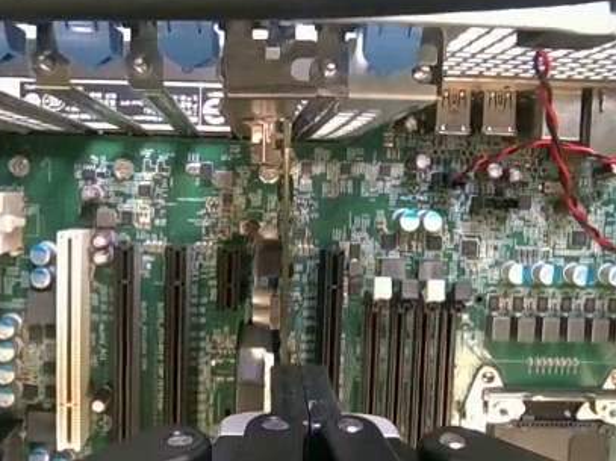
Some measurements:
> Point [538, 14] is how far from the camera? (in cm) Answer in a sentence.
Point [538, 14] sits about 9.2 centimeters away.
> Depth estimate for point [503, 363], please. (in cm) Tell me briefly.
Maybe 25.5 centimeters.
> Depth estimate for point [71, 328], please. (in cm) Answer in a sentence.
I'd estimate 22.4 centimeters.
